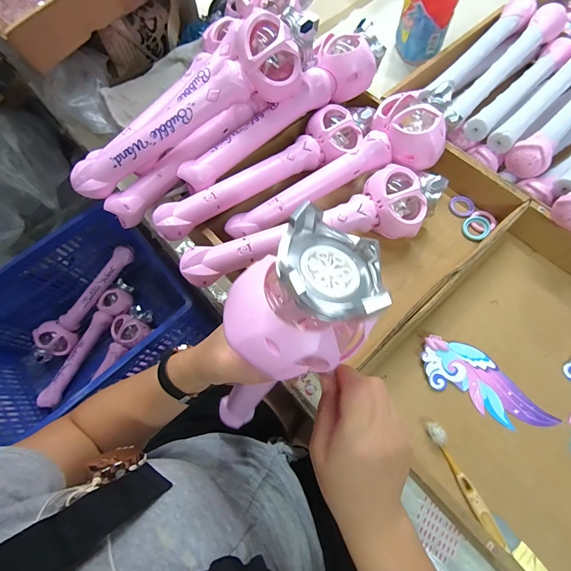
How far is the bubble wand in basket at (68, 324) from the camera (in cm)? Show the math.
Opposite edges: (133, 256), (31, 360)
Actual span across the view ≈ 37.8 cm
Apparent span = √((133 - 31)² + (360 - 256)²) = 146 px
Focal length ≈ 320 px
Distance from the camera = focal length × actual span / apparent span = 320 × 37.8 / 146 = 82.8 cm
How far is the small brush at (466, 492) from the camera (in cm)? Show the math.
Opposite edges: (429, 421), (501, 546)
Actual span across the view ≈ 16.4 cm
Apparent span = √((501 - 429)² + (546 - 421)²) = 144 px
Distance from the camera = focal length × actual span / apparent span = 320 × 16.4 / 144 = 36.4 cm
